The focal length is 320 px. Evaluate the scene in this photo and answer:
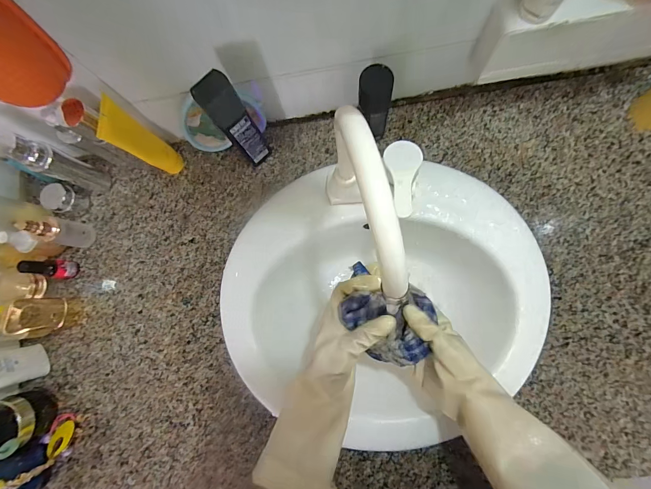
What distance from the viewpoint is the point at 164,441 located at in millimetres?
512

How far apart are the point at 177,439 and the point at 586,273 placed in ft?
2.23

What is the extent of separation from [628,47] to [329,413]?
1.909 ft

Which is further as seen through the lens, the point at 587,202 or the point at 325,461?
the point at 587,202

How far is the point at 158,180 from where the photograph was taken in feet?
1.89

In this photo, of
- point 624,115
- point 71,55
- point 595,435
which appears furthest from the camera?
point 624,115

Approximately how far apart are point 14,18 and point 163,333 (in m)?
0.43

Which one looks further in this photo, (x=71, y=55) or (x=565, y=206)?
(x=565, y=206)

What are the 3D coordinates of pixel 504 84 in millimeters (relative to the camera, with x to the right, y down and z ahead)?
(299, -265, 536)

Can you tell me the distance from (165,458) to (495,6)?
779 millimetres

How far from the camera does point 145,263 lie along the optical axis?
559mm

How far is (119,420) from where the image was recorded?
20.54 inches

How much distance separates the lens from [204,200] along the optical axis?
563 mm

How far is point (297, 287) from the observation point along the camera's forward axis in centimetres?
58.8

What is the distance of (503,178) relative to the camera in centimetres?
51.6

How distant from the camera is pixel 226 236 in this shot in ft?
1.82

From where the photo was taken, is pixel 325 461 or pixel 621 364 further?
pixel 621 364

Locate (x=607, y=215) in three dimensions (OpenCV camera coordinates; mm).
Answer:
(432, -45, 494)

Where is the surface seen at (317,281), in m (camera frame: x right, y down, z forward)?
(-0.015, 0.069, 0.604)

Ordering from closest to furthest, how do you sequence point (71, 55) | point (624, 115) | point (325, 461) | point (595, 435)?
point (325, 461) → point (71, 55) → point (595, 435) → point (624, 115)

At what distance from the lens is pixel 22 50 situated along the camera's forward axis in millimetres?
337

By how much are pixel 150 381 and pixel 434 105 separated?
658mm

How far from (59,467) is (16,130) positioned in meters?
0.54
